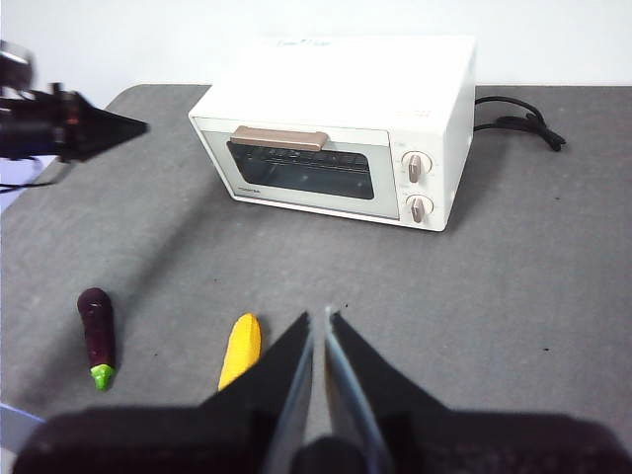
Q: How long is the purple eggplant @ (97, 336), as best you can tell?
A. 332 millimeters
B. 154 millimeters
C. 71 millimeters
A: B.
